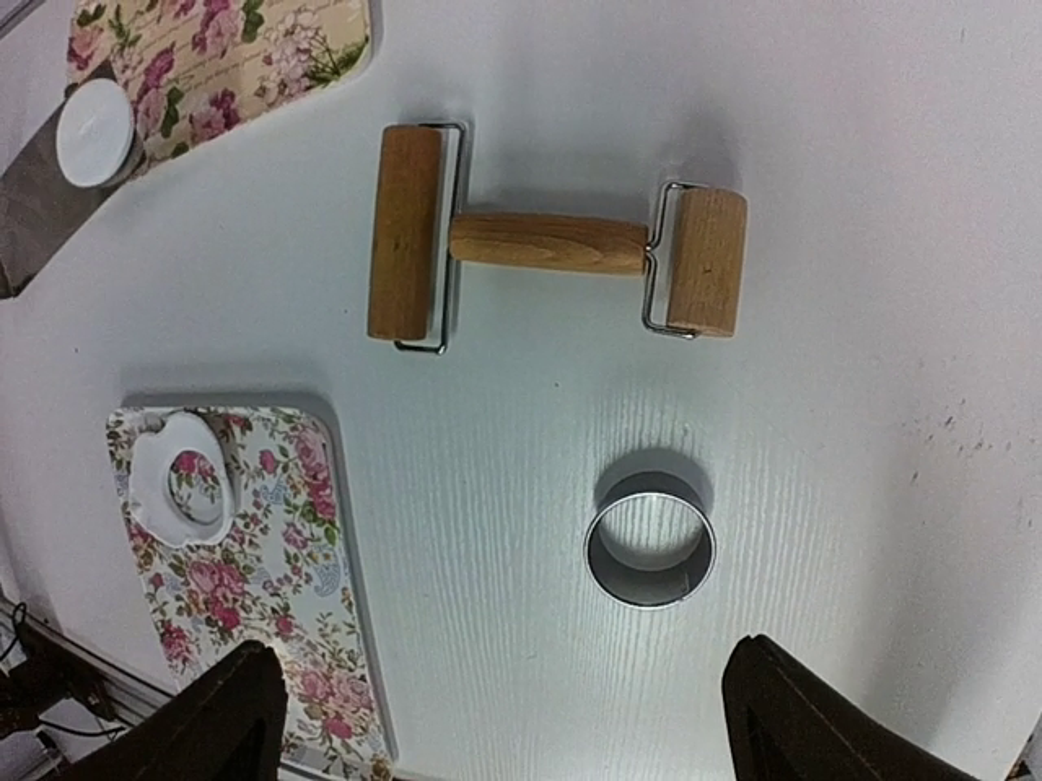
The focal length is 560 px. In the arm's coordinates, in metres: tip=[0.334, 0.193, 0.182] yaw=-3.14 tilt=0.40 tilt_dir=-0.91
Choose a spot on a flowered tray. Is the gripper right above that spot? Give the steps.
Flowered tray: pixel (272, 586)
Going straight down, the gripper lands at: (608, 439)
Offset right in the image ≈ -0.217 m
Offset up in the image ≈ -0.117 m
Image right, in the arm's axes = (cos(yaw), sin(yaw)) = (cos(-3.14), sin(-3.14)) = (-1.000, -0.002)
Image up, in the arm's axes = (-sin(yaw), cos(yaw)) = (0.002, -1.000)
Move = offset right × image right + offset up × image up = -0.217 × (-1.000, -0.002) + (-0.117) × (0.002, -1.000) = (0.217, 0.117) m
Goal = tip + move = (0.334, 0.193) + (0.217, 0.117) = (0.551, 0.310) m
Length of the move = √(0.217² + 0.117²) = 0.247 m
Lined up (within 0.02 m)? 0.247 ≥ 0.02, so no
